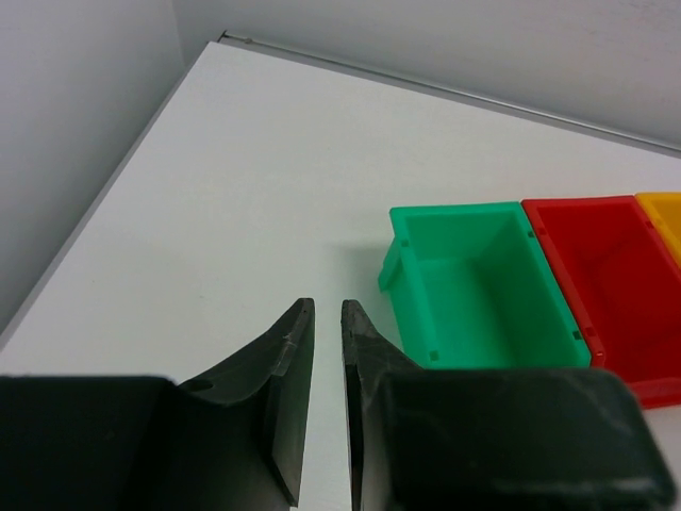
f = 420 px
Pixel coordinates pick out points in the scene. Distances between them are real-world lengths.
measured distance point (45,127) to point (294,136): 0.255 m
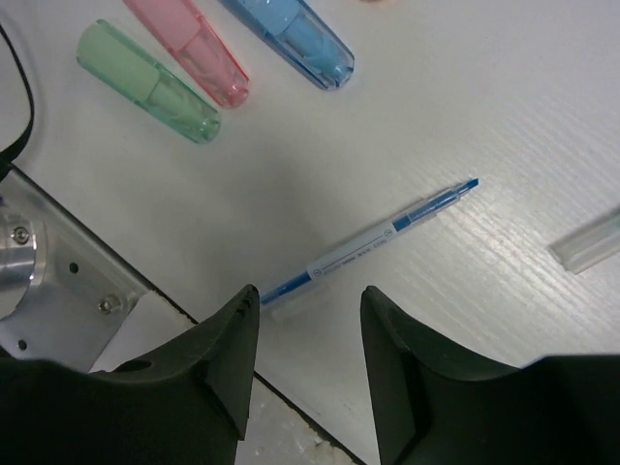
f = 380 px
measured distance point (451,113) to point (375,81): 0.040 m
